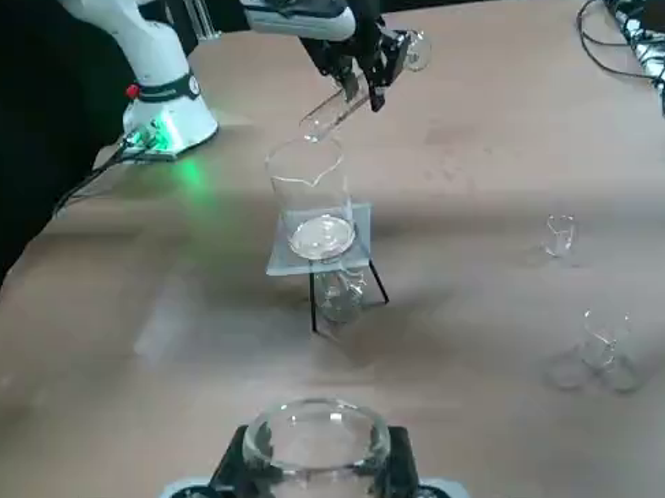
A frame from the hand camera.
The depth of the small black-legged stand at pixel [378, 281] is 76 centimetres.
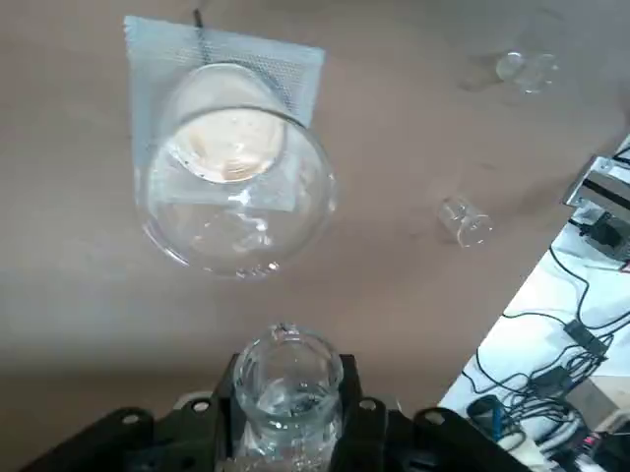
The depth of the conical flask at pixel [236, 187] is 19 centimetres.
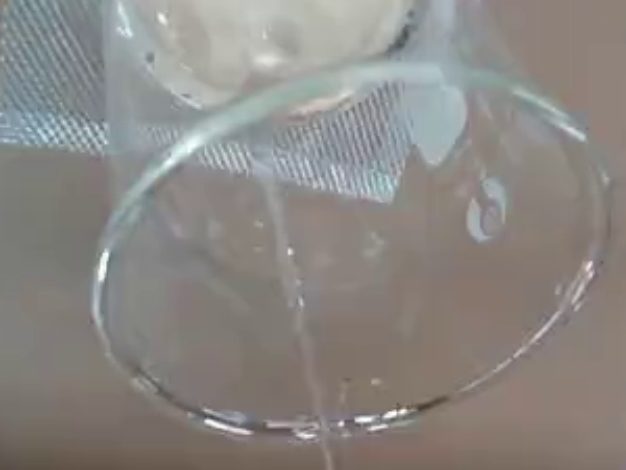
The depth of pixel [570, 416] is 68 centimetres.
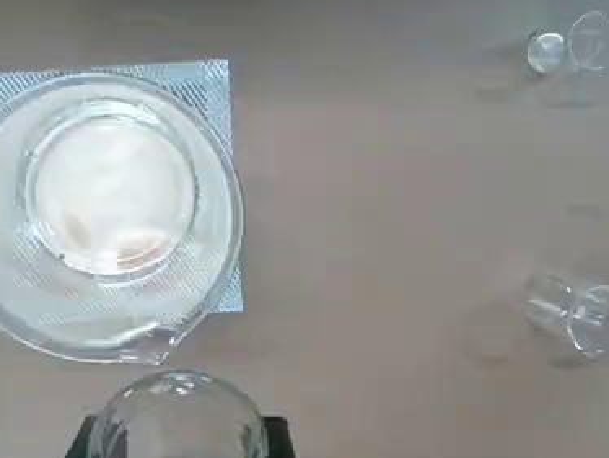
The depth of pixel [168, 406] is 15 centimetres.
